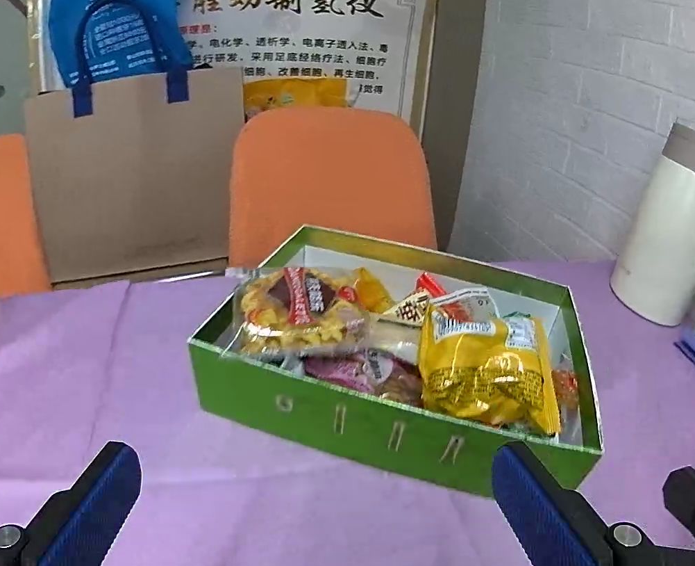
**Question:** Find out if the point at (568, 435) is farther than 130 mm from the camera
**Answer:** Yes.

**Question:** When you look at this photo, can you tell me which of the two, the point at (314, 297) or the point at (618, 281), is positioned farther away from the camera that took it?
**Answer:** The point at (618, 281) is further.

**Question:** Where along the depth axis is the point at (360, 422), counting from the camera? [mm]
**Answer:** Approximately 251 mm.

